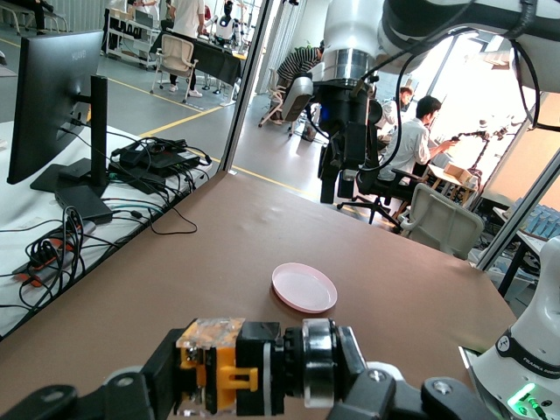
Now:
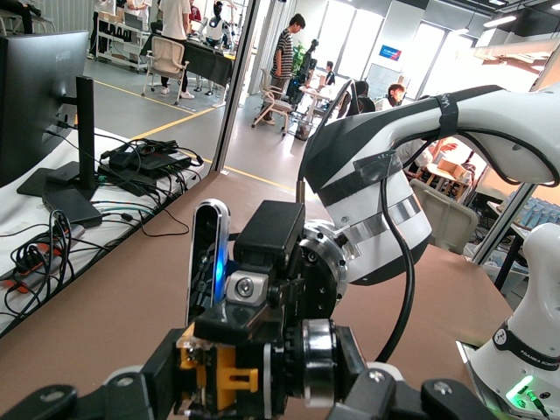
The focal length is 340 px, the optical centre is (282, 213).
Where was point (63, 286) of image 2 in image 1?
[74, 281]
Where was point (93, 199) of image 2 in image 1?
[103, 196]
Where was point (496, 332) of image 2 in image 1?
[499, 339]
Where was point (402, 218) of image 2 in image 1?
moved
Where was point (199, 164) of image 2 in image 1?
[208, 163]
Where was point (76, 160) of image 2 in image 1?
[88, 157]
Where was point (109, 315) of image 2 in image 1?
[119, 311]
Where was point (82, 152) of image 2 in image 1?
[94, 150]
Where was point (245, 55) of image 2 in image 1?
[256, 55]
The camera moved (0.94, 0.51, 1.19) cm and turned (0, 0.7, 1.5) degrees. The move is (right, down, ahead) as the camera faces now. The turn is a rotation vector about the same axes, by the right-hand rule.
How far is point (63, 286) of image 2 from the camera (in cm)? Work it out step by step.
Same point in image 1: (74, 281)
Lens distortion: small
Without the rotation = (74, 281) rotated by (0, -0.7, -1.5) degrees = (70, 287)
Parallax in x = 70 - 63 = 7 px, too small to triangulate
Estimated depth ~ 72.1 cm
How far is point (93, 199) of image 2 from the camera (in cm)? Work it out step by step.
Same point in image 1: (103, 196)
Lens distortion: small
Without the rotation = (103, 196) rotated by (0, -0.7, -1.5) degrees = (97, 201)
Parallax in x = 97 - 93 = 4 px, too small to triangulate
Estimated depth ~ 104.2 cm
